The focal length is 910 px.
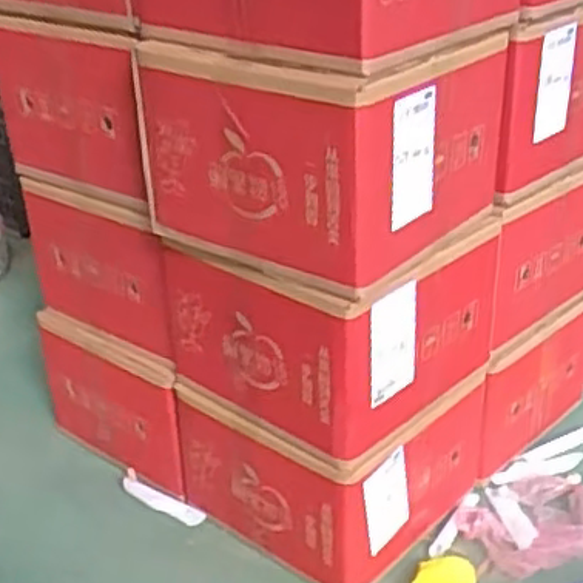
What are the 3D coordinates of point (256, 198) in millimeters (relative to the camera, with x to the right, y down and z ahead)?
(-35, -95, 930)

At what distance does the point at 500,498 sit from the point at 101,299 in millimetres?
613

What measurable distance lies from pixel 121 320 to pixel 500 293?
0.50 m

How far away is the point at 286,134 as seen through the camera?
87.5 cm

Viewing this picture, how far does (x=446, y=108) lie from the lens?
907mm

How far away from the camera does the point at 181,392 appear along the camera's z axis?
1.18m

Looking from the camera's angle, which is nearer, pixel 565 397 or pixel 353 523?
pixel 353 523

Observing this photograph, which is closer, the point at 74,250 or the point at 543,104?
the point at 543,104

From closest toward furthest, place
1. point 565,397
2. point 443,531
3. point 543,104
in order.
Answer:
point 543,104
point 443,531
point 565,397

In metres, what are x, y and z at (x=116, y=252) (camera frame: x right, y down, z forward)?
(-0.225, -0.050, 1.181)

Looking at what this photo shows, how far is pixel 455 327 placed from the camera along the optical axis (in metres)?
1.06

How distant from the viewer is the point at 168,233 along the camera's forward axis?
106.7 centimetres

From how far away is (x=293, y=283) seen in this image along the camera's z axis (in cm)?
94.4

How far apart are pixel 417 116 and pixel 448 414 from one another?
425mm

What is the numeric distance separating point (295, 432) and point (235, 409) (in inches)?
4.15

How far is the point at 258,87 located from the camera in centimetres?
88.0

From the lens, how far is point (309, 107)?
2.758 ft

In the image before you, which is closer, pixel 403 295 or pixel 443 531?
pixel 403 295

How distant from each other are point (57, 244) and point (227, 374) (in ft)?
1.13

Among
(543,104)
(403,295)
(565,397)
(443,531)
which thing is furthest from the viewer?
(565,397)

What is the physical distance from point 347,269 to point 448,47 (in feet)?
0.76

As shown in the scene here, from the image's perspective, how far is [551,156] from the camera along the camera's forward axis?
1116 millimetres

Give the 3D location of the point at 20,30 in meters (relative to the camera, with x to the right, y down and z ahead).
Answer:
(-0.343, -0.332, 1.184)
